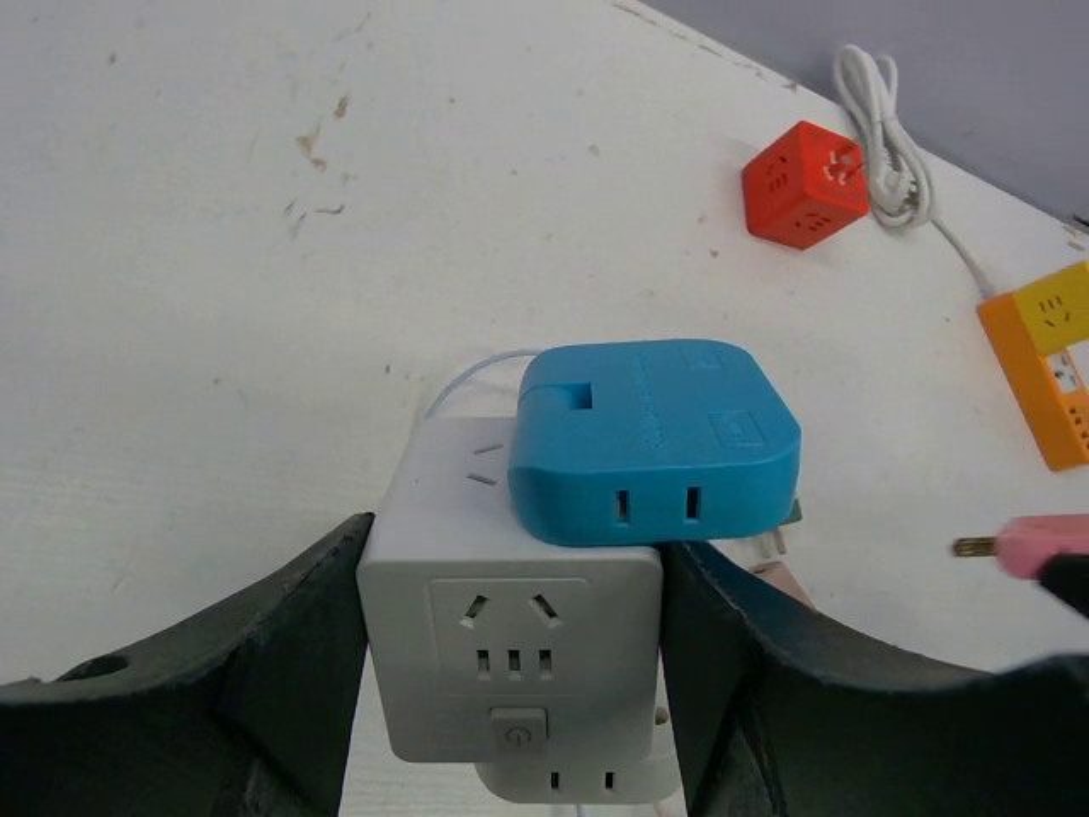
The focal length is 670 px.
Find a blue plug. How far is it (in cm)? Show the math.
Location: (655, 434)
Edge pixels: (511, 449), (801, 435)
Size in pixels = √((801 - 511)² + (449 - 435)²) = 290 px
Physical size ≈ 5.4 cm
Distance from the camera = focal length × physical size / size in pixels = 670 × 5.4 / 290 = 12.5 cm
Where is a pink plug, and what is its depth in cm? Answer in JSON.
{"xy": [1042, 545], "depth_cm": 23.5}
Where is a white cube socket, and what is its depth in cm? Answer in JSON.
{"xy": [513, 639], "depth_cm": 12.7}
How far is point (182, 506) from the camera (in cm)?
27.6
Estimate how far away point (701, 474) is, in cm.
11.5
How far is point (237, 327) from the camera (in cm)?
30.7
